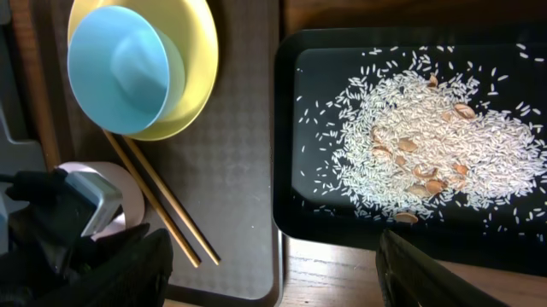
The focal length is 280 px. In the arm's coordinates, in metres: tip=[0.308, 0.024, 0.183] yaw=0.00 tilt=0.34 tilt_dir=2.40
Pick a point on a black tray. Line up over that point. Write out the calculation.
Black tray: pixel (320, 59)
Spot straight below the gripper: (321, 150)
Gap right in the picture ~ -0.004 m
Gap up in the picture ~ 0.087 m
Picture right, in the arm's axes = (cos(yaw), sin(yaw)) = (cos(0.00), sin(0.00)) = (1.000, 0.000)
Picture up, in the arm's axes = (-sin(yaw), cos(yaw)) = (0.000, 1.000)
Move = gap right * picture right + gap up * picture up = -0.004 * (1.000, 0.000) + 0.087 * (0.000, 1.000) = (-0.004, 0.087) m
Target = tip + move = (0.308, 0.024) + (-0.004, 0.087) = (0.304, 0.111) m
Length of the move = sqrt((-0.004)**2 + 0.087**2) = 0.087 m
Lined up before the move (within 0.02 m)? 0.087 >= 0.02, so no
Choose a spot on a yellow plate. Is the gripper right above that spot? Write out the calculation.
Yellow plate: pixel (181, 17)
Spot straight below the gripper: (321, 150)
Gap right in the picture ~ -0.145 m
Gap up in the picture ~ 0.132 m
Picture right, in the arm's axes = (cos(yaw), sin(yaw)) = (cos(0.00), sin(0.00)) = (1.000, 0.000)
Picture up, in the arm's axes = (-sin(yaw), cos(yaw)) = (0.000, 1.000)
Move = gap right * picture right + gap up * picture up = -0.145 * (1.000, 0.000) + 0.132 * (0.000, 1.000) = (-0.145, 0.132) m
Target = tip + move = (0.308, 0.024) + (-0.145, 0.132) = (0.163, 0.156) m
Length of the move = sqrt((-0.145)**2 + 0.132**2) = 0.196 m
Lined up (within 0.02 m)? 0.196 >= 0.02, so no
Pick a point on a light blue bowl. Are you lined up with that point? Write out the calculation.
Light blue bowl: pixel (126, 67)
Spot straight below the gripper: (321, 150)
Gap right in the picture ~ -0.221 m
Gap up in the picture ~ 0.084 m
Picture right, in the arm's axes = (cos(yaw), sin(yaw)) = (cos(0.00), sin(0.00)) = (1.000, 0.000)
Picture up, in the arm's axes = (-sin(yaw), cos(yaw)) = (0.000, 1.000)
Move = gap right * picture right + gap up * picture up = -0.221 * (1.000, 0.000) + 0.084 * (0.000, 1.000) = (-0.221, 0.084) m
Target = tip + move = (0.308, 0.024) + (-0.221, 0.084) = (0.087, 0.108) m
Length of the move = sqrt((-0.221)**2 + 0.084**2) = 0.236 m
Lined up (within 0.02 m)? 0.236 >= 0.02, so no
